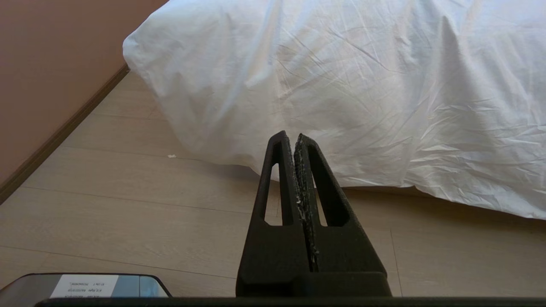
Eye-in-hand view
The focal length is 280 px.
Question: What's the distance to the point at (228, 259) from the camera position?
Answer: The camera's distance to the point at (228, 259) comes out to 748 millimetres.

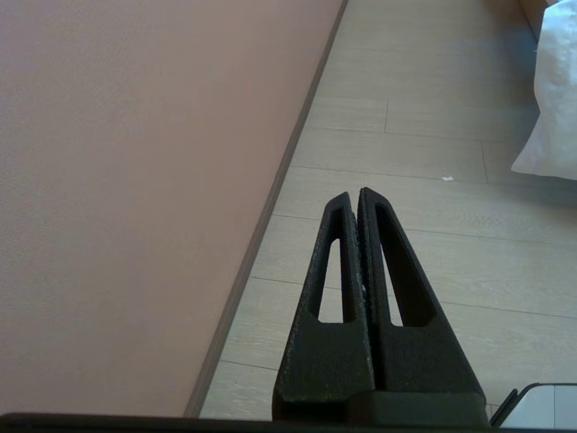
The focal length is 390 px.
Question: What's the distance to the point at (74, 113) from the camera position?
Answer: The camera's distance to the point at (74, 113) comes out to 377 millimetres.

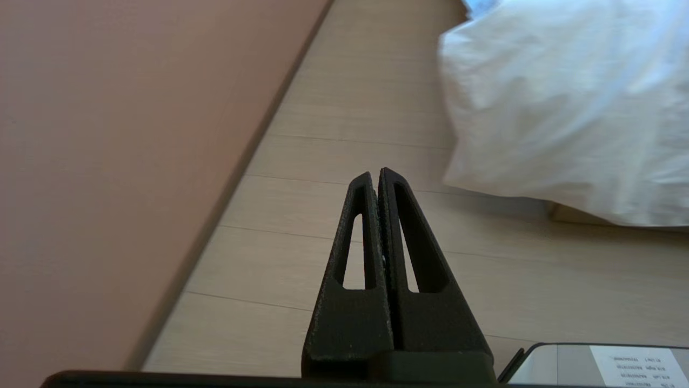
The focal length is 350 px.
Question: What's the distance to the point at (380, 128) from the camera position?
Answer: The camera's distance to the point at (380, 128) comes out to 1221 millimetres.

